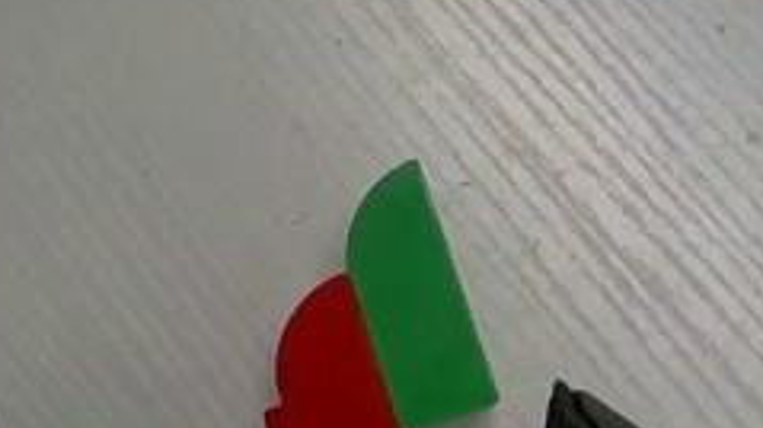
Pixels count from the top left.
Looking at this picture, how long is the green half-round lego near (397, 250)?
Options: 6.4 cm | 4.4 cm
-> 4.4 cm
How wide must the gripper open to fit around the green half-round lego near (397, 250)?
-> 1.8 cm.
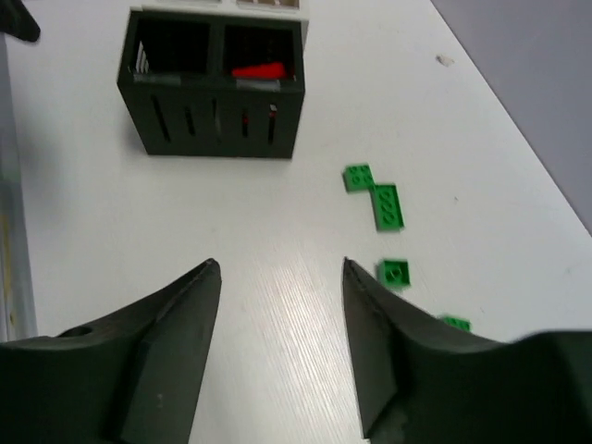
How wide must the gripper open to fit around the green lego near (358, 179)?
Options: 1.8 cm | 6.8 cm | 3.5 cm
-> 3.5 cm
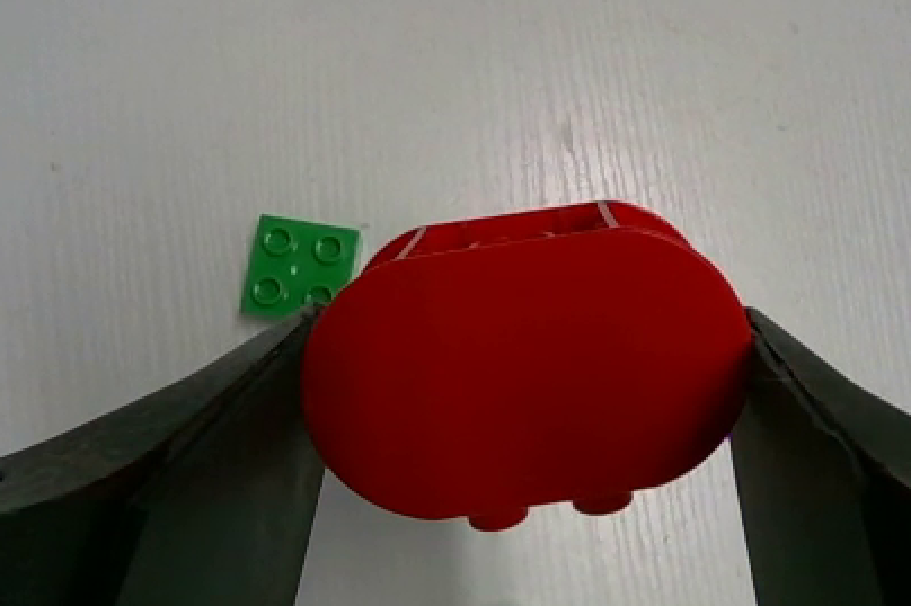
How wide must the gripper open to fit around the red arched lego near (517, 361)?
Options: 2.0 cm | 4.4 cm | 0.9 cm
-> 4.4 cm
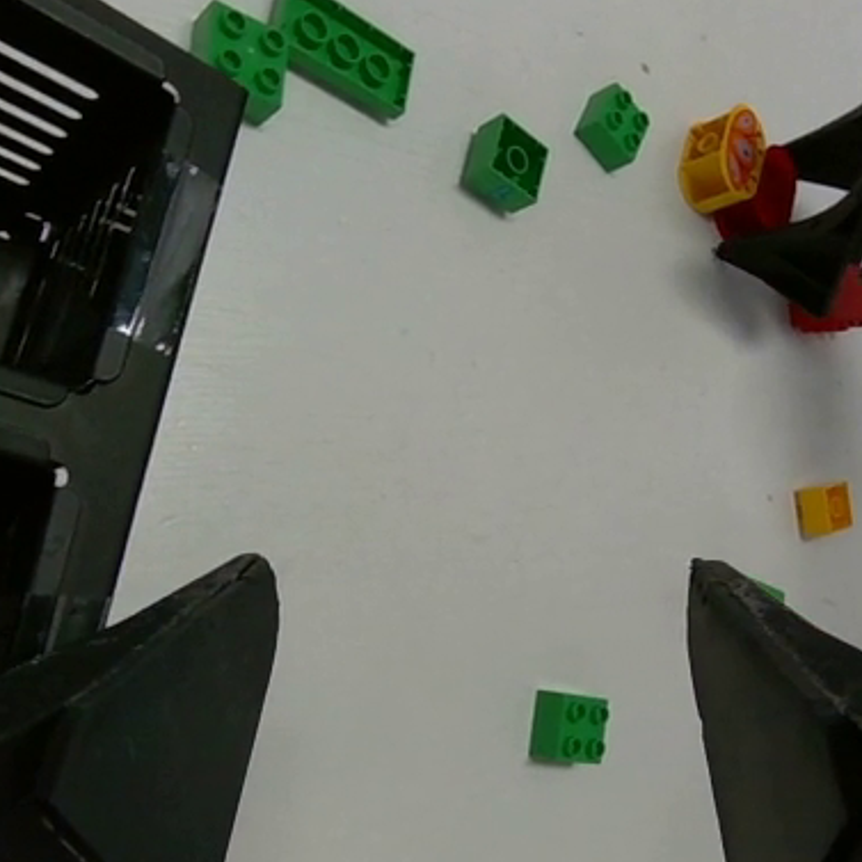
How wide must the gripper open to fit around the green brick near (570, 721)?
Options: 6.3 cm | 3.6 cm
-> 3.6 cm
